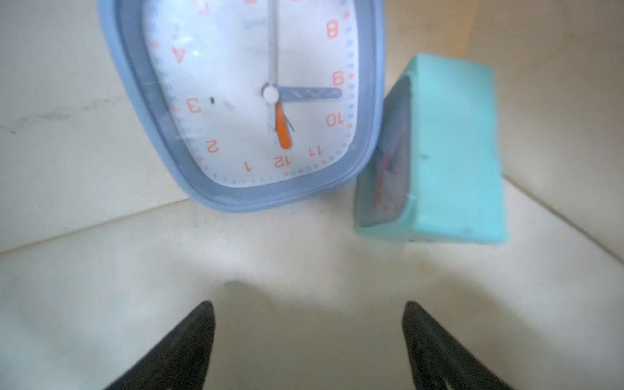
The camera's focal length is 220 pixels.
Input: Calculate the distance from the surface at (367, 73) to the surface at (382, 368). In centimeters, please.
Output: about 13 centimeters
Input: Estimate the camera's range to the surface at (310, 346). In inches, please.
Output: about 4 inches
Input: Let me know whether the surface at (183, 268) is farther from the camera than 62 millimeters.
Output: yes
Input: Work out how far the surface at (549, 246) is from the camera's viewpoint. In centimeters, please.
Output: about 14 centimeters
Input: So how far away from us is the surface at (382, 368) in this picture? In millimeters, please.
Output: about 107 millimeters
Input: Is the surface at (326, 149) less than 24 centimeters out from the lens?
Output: yes
